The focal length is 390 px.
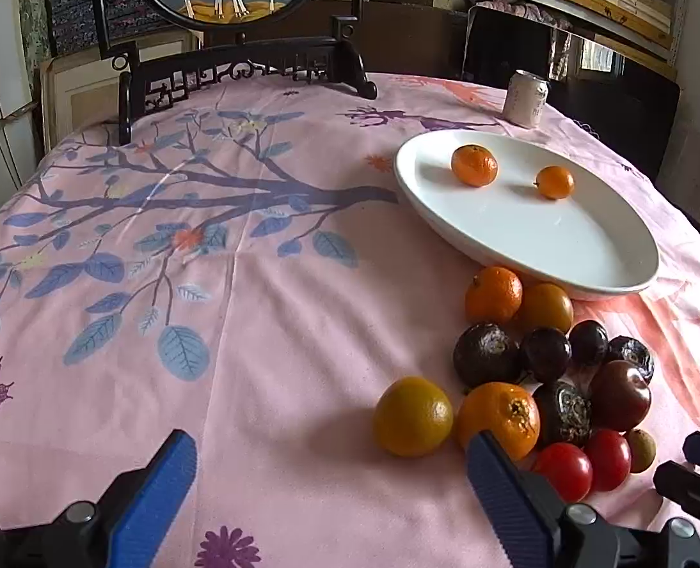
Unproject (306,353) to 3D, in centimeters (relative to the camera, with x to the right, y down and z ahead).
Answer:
(-2.4, 3.7, 20.9)

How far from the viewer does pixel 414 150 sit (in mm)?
355

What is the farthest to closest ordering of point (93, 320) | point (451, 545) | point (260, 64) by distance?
1. point (260, 64)
2. point (93, 320)
3. point (451, 545)

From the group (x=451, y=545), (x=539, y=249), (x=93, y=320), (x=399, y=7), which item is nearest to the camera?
(x=451, y=545)

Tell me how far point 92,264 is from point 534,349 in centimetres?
30.0

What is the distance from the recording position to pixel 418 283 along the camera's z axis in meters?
0.259

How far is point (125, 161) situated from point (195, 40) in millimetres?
950

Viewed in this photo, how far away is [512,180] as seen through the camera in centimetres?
38.1

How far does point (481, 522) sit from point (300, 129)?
42.3 centimetres

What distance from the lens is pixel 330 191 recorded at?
33.5 cm

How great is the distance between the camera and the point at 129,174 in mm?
365

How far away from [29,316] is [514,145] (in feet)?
1.605

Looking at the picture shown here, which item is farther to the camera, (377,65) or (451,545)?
(377,65)

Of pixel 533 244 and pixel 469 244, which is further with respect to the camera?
pixel 533 244

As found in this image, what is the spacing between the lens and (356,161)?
37.4 centimetres

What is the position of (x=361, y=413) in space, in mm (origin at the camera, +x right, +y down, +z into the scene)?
(6, 63, 185)

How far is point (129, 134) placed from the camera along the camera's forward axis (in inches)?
17.00

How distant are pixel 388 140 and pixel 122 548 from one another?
0.430 m

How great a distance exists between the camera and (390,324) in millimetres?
230

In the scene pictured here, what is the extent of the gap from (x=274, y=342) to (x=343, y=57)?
551 mm

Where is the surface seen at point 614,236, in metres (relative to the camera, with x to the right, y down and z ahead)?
(0.261, -0.054, 0.324)

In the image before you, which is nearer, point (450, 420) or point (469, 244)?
point (450, 420)

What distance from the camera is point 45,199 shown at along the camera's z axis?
13.02 inches
